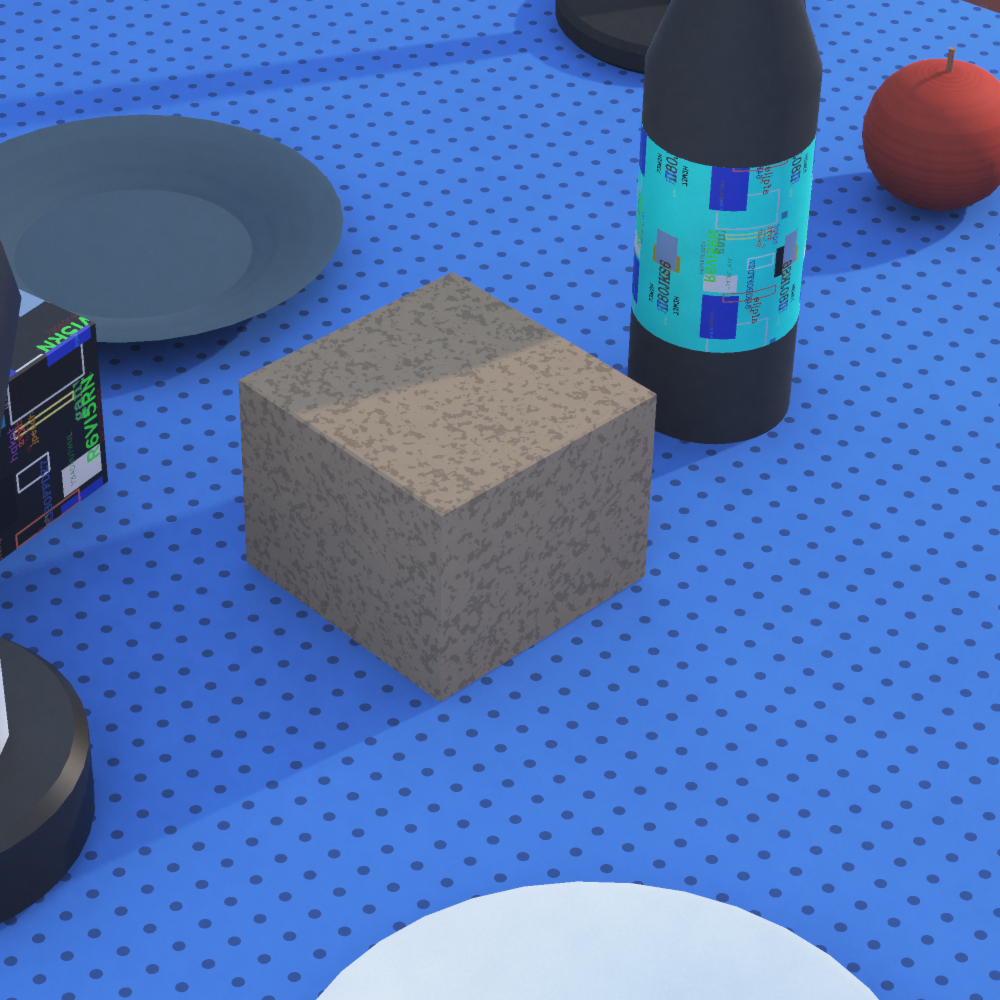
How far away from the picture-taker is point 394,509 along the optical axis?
893 millimetres

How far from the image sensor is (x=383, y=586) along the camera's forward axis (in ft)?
3.009

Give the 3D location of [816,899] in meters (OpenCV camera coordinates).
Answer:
(0.094, 0.119, 0.857)

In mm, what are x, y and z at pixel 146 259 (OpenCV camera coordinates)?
(-137, -93, 1116)

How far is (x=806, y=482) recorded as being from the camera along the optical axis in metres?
1.018

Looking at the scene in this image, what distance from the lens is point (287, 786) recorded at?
0.891 meters

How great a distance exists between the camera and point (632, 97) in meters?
1.229

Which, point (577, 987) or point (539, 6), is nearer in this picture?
point (577, 987)

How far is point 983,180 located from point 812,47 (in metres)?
0.195

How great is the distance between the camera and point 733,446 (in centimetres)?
103.4

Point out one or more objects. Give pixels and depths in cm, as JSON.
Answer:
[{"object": "plate", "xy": [162, 222], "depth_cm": 113.7}]

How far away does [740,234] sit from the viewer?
0.981 m

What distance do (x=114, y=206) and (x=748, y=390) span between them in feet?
0.923

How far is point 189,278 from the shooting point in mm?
1106

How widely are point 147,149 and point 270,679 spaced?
1.035 feet

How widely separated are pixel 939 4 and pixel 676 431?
0.358 meters

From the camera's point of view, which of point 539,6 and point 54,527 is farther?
point 539,6

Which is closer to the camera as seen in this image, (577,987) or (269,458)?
(577,987)
